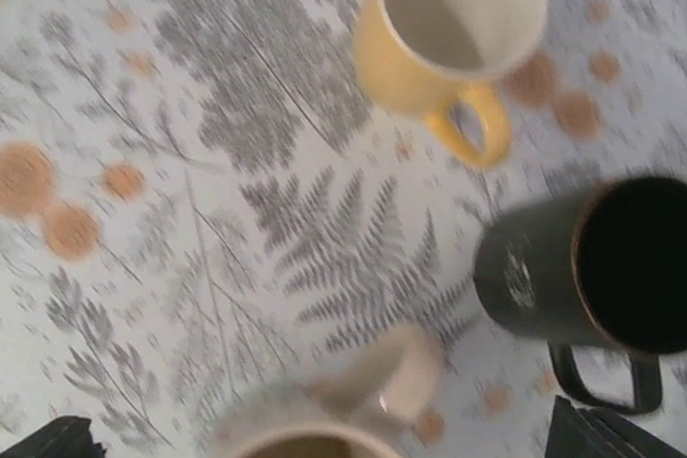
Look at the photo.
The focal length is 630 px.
If this picture were projected onto a translucent screen, which side would the floral cloth at [69, 202] be on for someone watching from behind it: left or right?
Answer: right
With sorted(objs, key=lambda o: -o.x), would the yellow mug at [455, 5] appear before or after a detection at the image's centre column?
Answer: before
Imagine arms parked at each side of the frame. Which arm, left or right, would need to stretch less to reach the yellow mug at [455, 5]?
Answer: right
To bring the floral cloth at [69, 202] to the middle of the view, should the image content be dragged left or right?
Answer: right
